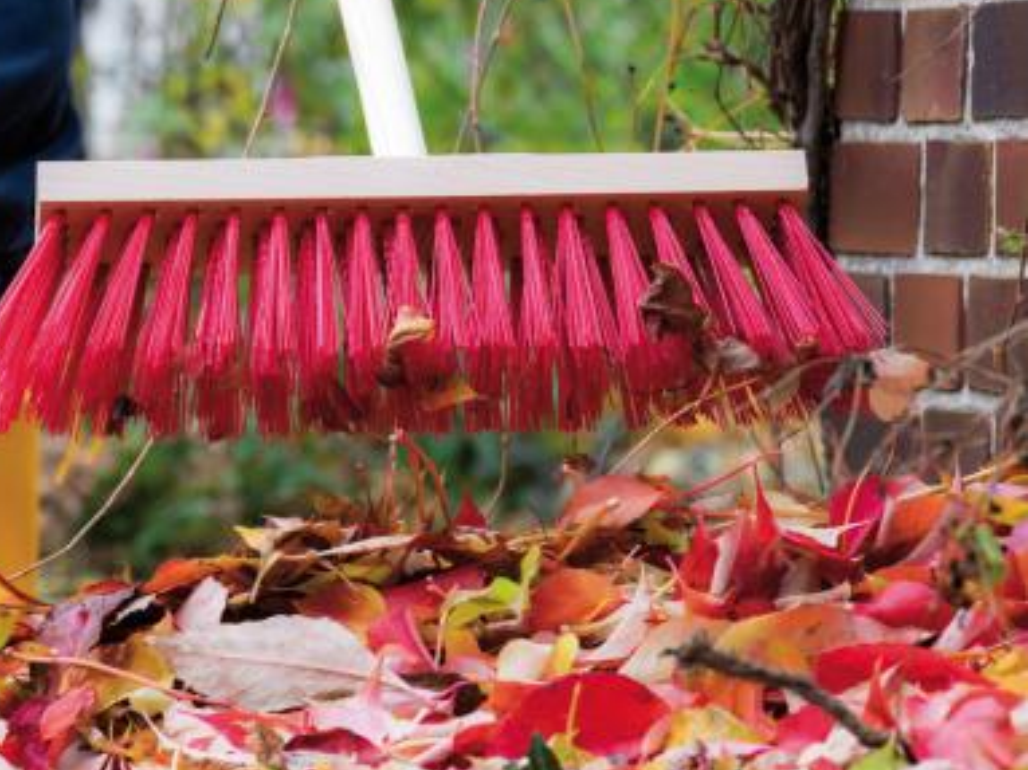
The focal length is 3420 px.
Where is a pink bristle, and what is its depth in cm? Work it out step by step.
Pixel: (167, 336)
Opposite edges: (154, 433), (189, 213)
Apparent span = sqrt((189 - 154)^2 + (433 - 213)^2) = 223 px
Actual span: about 11.6 cm
Depth = focal length * actual span / apparent span = 3420 * 11.6 / 223 = 177.9 cm
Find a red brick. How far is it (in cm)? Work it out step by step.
Pixel: (956, 197)
Opposite edges: (956, 253), (959, 143)
Apparent span = sqrt((959 - 956)^2 + (253 - 143)^2) = 110 px
Actual span: about 6.2 cm
Depth = focal length * actual span / apparent span = 3420 * 6.2 / 110 = 192.8 cm
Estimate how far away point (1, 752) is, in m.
1.59
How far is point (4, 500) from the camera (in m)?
2.17
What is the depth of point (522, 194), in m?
1.81
